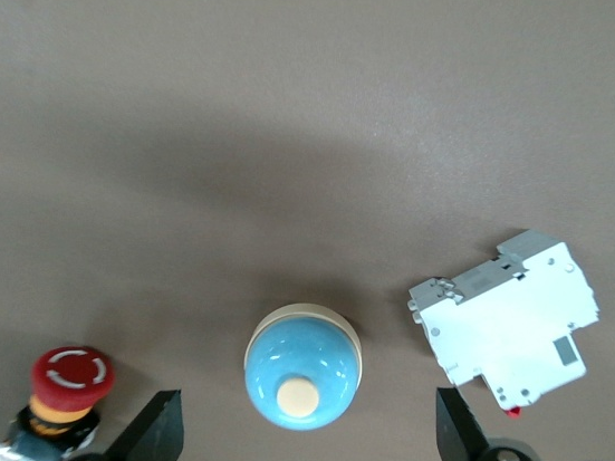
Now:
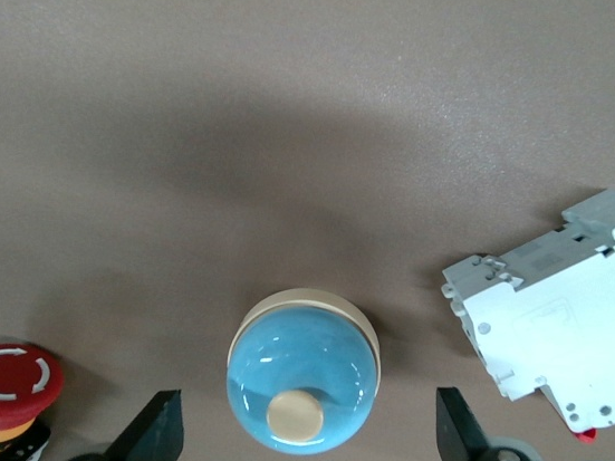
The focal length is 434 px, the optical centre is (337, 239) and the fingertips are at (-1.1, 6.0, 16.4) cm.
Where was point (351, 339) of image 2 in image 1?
[339, 341]
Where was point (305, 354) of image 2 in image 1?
[305, 352]
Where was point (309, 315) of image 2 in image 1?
[308, 323]
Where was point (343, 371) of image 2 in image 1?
[333, 365]
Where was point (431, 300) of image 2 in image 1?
[399, 312]
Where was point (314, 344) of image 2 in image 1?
[311, 345]
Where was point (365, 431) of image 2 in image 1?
[350, 411]
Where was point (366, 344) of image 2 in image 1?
[351, 345]
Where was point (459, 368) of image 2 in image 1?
[419, 362]
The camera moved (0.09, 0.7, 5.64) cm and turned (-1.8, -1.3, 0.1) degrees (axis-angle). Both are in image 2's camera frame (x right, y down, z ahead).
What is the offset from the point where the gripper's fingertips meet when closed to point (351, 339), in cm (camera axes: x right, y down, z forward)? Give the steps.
In image 1: (339, 341)
Lens distortion: small
With the camera's turn undone = (339, 341) rotated by (1.8, 1.3, -0.1) degrees = (349, 327)
Shift in y = 327 - 339 = -12 px
Pixels from centre = 327 - 239 = 88 px
Depth = (focal length * move down - pixels from centre * move ahead) / shift = (434 * 0.7 - 88 * 5.64) / (-12) = (303.8 - 496.32) / (-12) = -192.52 / (-12) = 16.0 cm
Right of the camera = (x - centre x) * depth / focal length = (351 - 337) * 16.0 / 434 = 0.5 cm
Down from the camera = (y - centre y) * depth / focal length = (339 - 239) * 16.0 / 434 = 3.7 cm
Offset = (right, down, depth) - fingertips = (0.5, 3.7, 16.0) - (-1.1, 6.0, 16.4) = (1.6, -2.3, -0.4) cm
Between the fingers? no
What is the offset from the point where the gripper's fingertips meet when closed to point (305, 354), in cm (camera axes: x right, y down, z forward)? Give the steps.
In image 1: (305, 352)
Lens distortion: small
With the camera's turn undone = (305, 352) rotated by (1.8, 1.3, -0.1) degrees = (315, 337)
Shift in y = 337 - 354 = -17 px
Pixels from centre = 337 - 239 = 98 px
Depth = (focal length * move down - pixels from centre * move ahead) / shift = (434 * 0.7 - 98 * 5.64) / (-17) = (303.8 - 552.72) / (-17) = -248.92 / (-17) = 14.6 cm
Right of the camera = (x - centre x) * depth / focal length = (305 - 337) * 14.6 / 434 = -1.1 cm
Down from the camera = (y - centre y) * depth / focal length = (354 - 239) * 14.6 / 434 = 3.9 cm
Offset = (right, down, depth) - fingertips = (-1.1, 3.9, 14.6) - (-1.1, 6.0, 16.4) = (0.0, -2.1, -1.8) cm
Between the fingers? no
